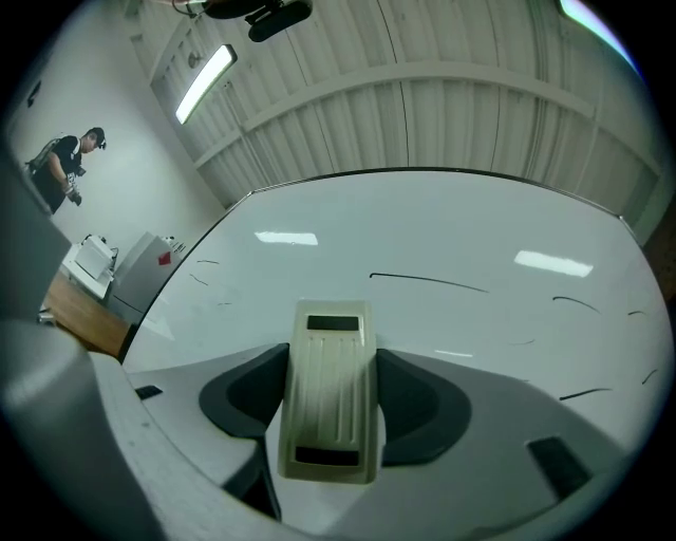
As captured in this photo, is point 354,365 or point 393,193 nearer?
point 354,365

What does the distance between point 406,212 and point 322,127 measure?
4.885ft

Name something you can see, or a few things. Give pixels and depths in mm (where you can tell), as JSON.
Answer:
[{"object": "eraser", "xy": [330, 392], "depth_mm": 72}, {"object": "person", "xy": [63, 162]}, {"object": "long stroke", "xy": [428, 279], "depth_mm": 136}]

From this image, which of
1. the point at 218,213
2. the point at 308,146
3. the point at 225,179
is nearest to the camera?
the point at 308,146

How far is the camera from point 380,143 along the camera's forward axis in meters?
1.08

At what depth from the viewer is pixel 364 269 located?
0.16m

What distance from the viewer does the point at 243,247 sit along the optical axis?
10.52 inches

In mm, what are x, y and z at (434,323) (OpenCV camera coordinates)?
(75, 42, 111)

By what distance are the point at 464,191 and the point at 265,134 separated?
1.95m

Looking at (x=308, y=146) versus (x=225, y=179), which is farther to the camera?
(x=225, y=179)

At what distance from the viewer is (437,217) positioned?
0.18m

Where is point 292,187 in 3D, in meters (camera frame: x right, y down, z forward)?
(-0.126, -0.224, 0.397)

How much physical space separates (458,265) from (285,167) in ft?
6.48

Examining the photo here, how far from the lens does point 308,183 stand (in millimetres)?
379

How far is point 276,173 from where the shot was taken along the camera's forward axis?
167.9cm

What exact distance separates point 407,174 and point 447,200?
0.12m

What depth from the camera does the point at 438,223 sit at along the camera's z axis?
174 mm

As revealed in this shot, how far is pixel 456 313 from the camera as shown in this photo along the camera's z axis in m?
0.11
